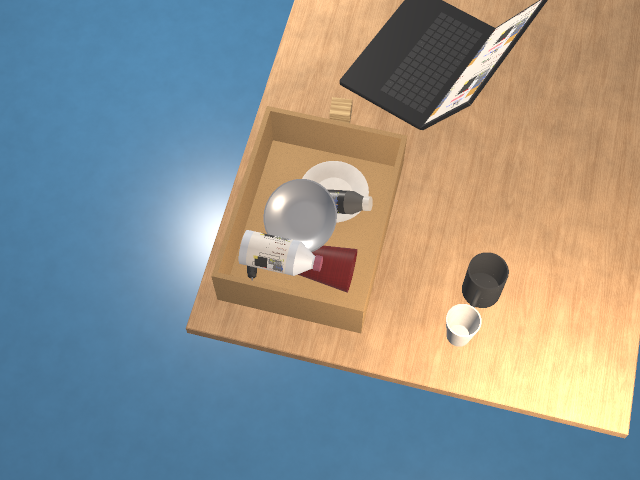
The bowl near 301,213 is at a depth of 198 centimeters.
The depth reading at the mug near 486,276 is 202 centimeters.
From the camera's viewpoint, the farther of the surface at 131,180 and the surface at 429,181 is the surface at 131,180.
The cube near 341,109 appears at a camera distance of 214 centimeters.
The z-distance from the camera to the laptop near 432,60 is 224 centimeters.
